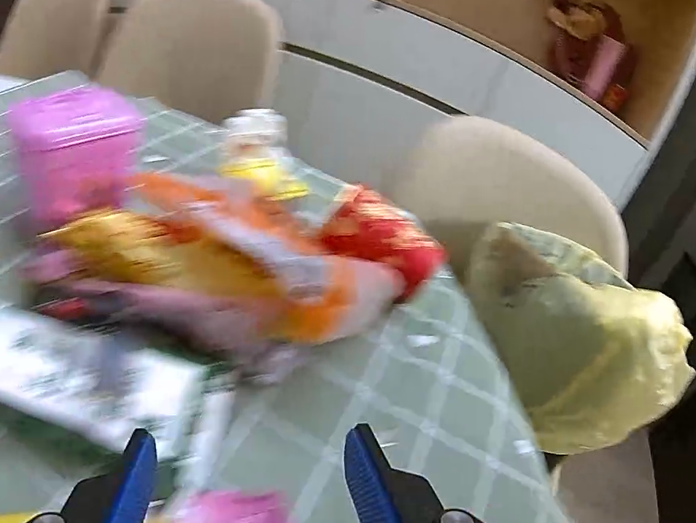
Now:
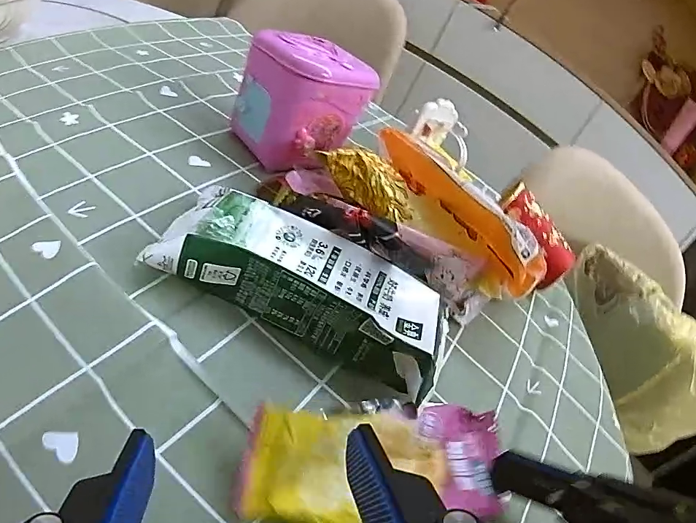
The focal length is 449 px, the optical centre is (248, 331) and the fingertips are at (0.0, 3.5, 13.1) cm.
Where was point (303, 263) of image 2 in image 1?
[29, 375]
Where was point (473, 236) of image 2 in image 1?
[261, 275]
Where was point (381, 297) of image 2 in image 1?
[118, 394]
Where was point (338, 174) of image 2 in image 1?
[76, 250]
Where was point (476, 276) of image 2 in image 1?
[272, 322]
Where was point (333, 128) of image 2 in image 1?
[98, 190]
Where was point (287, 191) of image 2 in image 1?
[33, 282]
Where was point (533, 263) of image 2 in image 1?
[330, 298]
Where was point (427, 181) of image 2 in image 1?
[189, 227]
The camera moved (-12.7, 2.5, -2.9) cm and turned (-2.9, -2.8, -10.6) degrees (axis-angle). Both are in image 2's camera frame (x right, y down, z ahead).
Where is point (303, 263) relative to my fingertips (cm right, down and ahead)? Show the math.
Match in image 1: (29, 375)
Lens distortion: too large to triangulate
Depth ≈ 21.8 cm
Right of the camera = (x - centre x) · depth / focal length = (303 - 248) · 21.8 / 449 = 2.7 cm
Down from the camera = (y - centre y) · depth / focal length = (263 - 331) · 21.8 / 449 = -3.3 cm
Offset = (right, down, depth) - fingertips = (2.7, -3.3, 21.8) - (0.0, 3.5, 13.1) = (2.7, -6.8, 8.7) cm
Between the fingers? no
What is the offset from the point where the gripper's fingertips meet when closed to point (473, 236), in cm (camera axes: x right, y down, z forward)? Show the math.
Match in image 1: (261, 275)
Lens distortion: too large to triangulate
Depth ≈ 26.4 cm
Right of the camera ≈ 14.8 cm
Down from the camera ≈ -6.2 cm
Offset = (right, down, depth) - fingertips = (14.8, -6.2, 26.4) - (0.0, 3.5, 13.1) = (14.8, -9.7, 13.3) cm
Between the fingers? no
